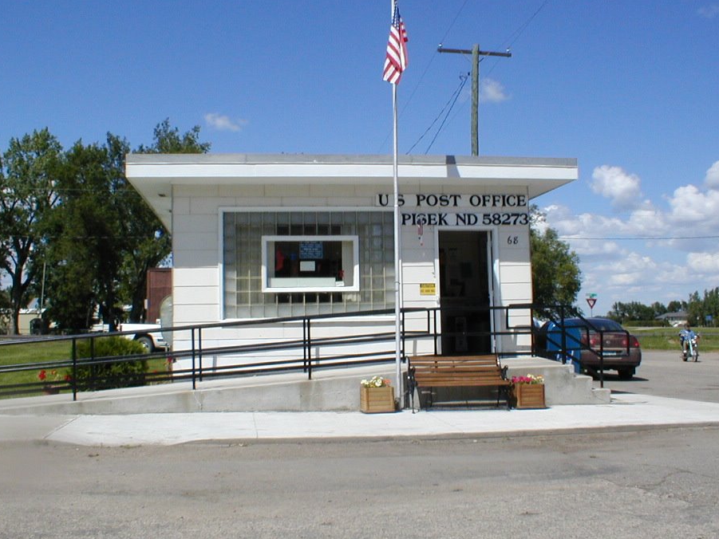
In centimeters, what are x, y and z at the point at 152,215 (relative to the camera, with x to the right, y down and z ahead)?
(-1583, -411, 5998)

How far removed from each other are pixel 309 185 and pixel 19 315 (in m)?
73.2

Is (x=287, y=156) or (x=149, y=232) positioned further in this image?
(x=149, y=232)

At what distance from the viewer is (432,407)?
1232cm

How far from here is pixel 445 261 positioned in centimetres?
1597

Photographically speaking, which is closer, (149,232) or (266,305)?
(266,305)

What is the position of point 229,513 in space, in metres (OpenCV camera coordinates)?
(-1.08, 2.03, 6.58)

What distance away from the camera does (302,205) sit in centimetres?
1407

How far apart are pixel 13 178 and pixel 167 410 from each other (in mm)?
61625

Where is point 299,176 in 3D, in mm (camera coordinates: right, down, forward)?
(-1021, -1587, 13405)

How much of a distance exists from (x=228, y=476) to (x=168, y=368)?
656 centimetres

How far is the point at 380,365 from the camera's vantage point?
43.9 feet

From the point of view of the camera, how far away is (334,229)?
14149 millimetres

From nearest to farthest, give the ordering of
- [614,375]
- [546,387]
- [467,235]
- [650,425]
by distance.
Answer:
[650,425]
[546,387]
[467,235]
[614,375]

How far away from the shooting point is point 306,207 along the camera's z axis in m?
14.1

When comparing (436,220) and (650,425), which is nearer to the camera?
(650,425)

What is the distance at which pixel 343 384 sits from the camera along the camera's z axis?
12.3 m

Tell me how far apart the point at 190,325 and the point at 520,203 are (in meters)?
6.38

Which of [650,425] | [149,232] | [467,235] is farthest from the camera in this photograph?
[149,232]

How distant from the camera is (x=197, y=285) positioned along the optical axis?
13681mm

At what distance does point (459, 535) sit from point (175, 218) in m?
9.27

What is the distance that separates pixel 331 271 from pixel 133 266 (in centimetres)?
4964

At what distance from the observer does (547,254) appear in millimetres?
53753
